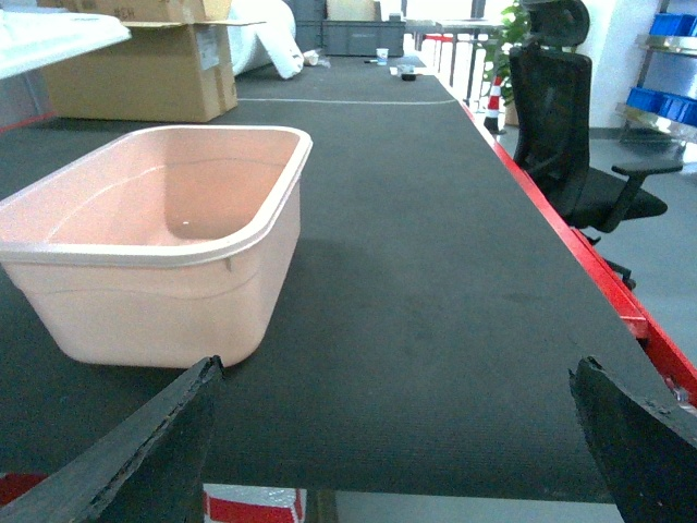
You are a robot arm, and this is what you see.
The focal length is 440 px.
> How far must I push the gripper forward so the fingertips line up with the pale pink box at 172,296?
About 7.9in
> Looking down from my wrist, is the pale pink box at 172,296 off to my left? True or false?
True
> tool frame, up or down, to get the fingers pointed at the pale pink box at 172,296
Down
